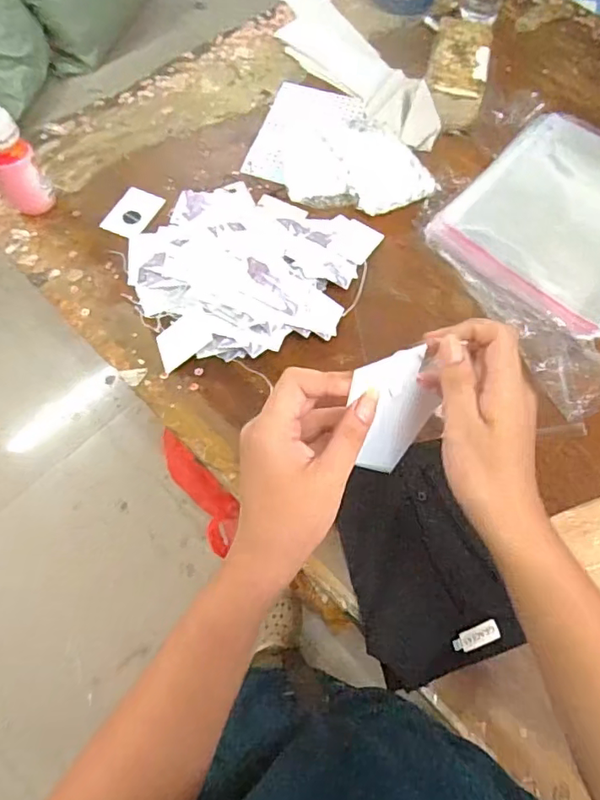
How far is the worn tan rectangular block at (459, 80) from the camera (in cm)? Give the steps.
Opposite edges: (469, 20), (443, 130)
Real size ≈ 20.4 cm
Size in pixels = √((469 - 443)² + (130 - 20)²) = 113 px
Focal length ≈ 530 px
Depth = focal length · real size / size in pixels = 530 · 20.4 / 113 = 95.7 cm
